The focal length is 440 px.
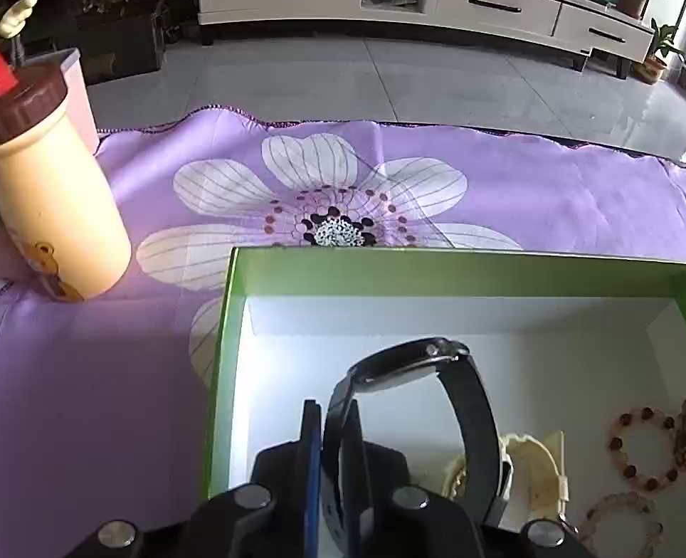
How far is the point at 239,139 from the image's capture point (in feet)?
1.160

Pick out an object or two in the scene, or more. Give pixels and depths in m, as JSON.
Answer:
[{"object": "watch", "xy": [471, 414], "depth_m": 0.126}, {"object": "cloth", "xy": [57, 391], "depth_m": 0.205}, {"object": "box", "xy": [470, 270], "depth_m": 0.201}]

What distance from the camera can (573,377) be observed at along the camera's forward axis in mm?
233

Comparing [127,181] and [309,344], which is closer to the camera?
[309,344]

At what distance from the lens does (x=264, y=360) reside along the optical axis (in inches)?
8.98

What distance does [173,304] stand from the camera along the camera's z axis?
24.8cm

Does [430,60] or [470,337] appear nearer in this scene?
[470,337]

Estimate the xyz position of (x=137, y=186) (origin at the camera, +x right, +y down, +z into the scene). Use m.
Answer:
(-0.161, -0.075, 0.313)

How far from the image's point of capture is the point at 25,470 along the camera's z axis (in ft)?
0.568

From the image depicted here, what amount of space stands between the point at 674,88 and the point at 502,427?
290.2 cm

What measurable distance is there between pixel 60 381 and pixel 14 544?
0.100m

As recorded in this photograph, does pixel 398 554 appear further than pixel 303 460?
No

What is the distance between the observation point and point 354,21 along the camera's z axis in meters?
1.503

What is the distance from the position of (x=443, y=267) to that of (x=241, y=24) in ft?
5.441

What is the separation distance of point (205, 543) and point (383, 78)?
1507mm

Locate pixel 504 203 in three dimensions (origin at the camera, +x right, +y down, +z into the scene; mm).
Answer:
(128, -60, 328)

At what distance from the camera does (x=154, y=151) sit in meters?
0.329

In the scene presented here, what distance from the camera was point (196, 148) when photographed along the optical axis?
339mm
